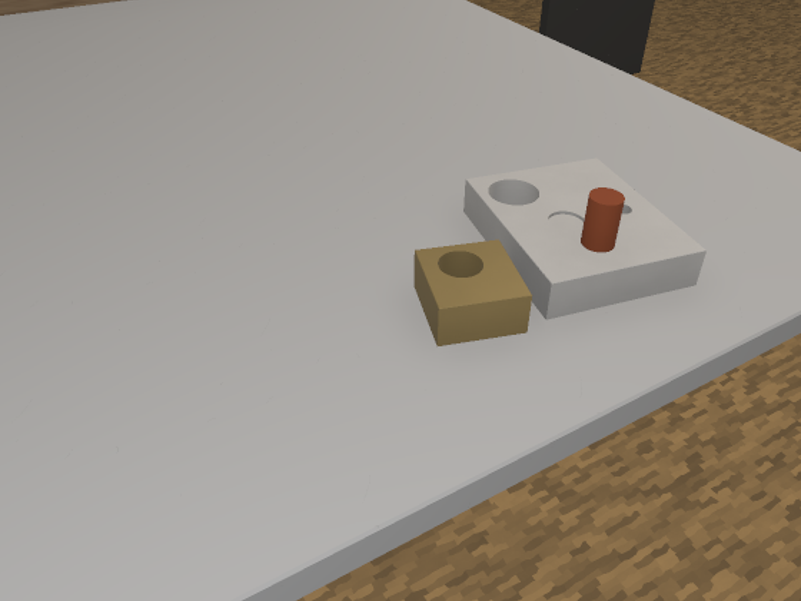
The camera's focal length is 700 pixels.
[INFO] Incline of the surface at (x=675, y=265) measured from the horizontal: 89 degrees
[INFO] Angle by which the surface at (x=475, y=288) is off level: 0 degrees
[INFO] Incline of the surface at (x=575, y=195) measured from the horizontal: 0 degrees
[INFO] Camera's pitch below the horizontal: 39 degrees
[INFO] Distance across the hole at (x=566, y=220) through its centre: 0.03 m
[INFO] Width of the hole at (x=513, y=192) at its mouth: 0.05 m
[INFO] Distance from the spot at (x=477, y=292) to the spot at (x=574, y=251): 0.10 m
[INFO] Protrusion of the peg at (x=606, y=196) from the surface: 0.04 m
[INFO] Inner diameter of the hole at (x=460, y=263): 0.04 m
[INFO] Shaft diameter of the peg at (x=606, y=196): 0.03 m
